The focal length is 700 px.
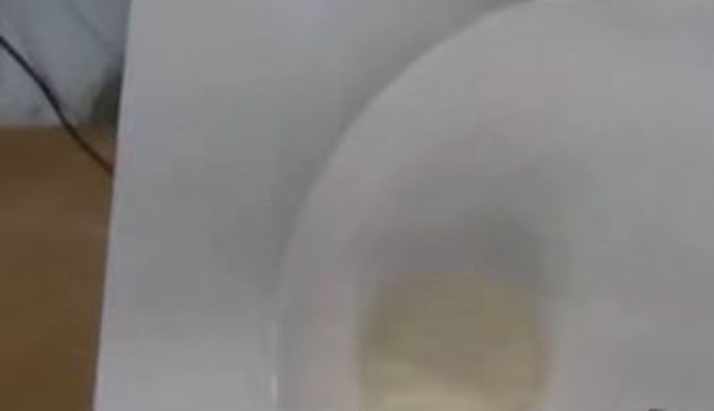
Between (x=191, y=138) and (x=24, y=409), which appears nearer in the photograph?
(x=191, y=138)

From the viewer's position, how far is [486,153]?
0.295 m

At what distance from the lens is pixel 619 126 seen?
29.3 cm

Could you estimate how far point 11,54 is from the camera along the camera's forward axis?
84.7cm

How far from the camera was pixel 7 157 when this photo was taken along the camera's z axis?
3.577ft

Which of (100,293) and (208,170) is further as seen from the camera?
(100,293)

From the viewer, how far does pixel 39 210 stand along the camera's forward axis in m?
1.090

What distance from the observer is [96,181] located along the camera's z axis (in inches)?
42.71

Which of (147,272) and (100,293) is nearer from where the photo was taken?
(147,272)

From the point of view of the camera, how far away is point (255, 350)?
306 mm

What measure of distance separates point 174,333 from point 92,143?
803 millimetres

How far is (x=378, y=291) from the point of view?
296 millimetres

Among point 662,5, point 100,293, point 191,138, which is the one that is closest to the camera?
point 662,5

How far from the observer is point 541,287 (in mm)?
297

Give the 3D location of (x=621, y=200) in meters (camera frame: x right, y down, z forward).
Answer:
(0.116, -0.003, 0.295)

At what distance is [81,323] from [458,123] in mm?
935

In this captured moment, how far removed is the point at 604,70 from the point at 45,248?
3.209 feet

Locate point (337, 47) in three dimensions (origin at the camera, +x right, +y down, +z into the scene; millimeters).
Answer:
(-6, -66, 306)

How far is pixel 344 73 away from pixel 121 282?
12.7cm

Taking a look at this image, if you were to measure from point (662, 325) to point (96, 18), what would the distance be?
733 mm

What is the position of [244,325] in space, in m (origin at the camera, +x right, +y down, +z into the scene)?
(-0.046, 0.051, 0.306)

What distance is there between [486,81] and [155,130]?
0.137 m

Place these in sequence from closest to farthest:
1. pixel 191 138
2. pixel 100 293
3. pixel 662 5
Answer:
1. pixel 662 5
2. pixel 191 138
3. pixel 100 293
